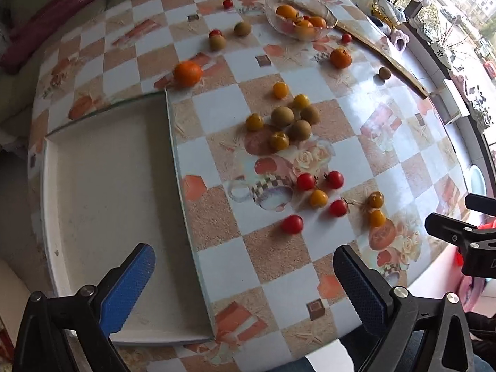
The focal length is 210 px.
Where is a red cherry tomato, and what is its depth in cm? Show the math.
Position in the image: (292, 225)
Edge pixels: (282, 221), (303, 226)
Size in the image = sqrt((303 - 282)^2 + (226 - 221)^2) = 22 px
Physical size: about 2.4 cm
Distance from the camera = focal length * physical size / size in the image = 210 * 2.4 / 22 = 22.9 cm
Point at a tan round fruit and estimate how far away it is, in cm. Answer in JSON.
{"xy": [309, 113], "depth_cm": 25.0}
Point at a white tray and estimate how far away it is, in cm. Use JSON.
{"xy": [110, 185], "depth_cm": 23.7}
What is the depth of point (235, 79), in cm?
28.0
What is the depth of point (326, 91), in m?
0.285
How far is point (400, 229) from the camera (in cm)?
24.6
